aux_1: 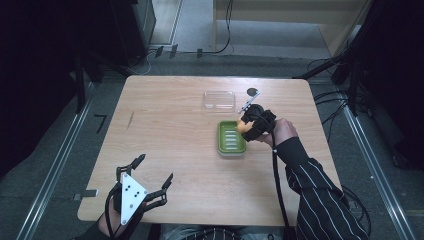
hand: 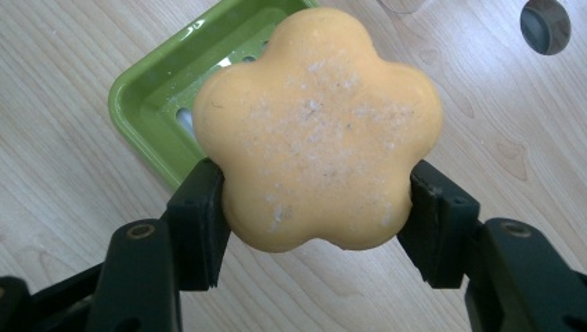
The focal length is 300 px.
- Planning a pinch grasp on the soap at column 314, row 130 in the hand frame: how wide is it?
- 63mm, roughly.
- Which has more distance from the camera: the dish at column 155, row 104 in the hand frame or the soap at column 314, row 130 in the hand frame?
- The dish is the farther one.
